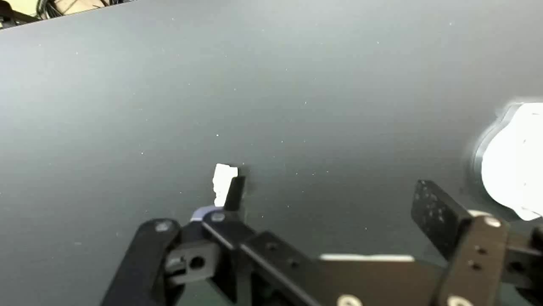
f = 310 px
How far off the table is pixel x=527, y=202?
42 mm.
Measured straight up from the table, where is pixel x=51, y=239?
0 mm.
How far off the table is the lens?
485 mm.
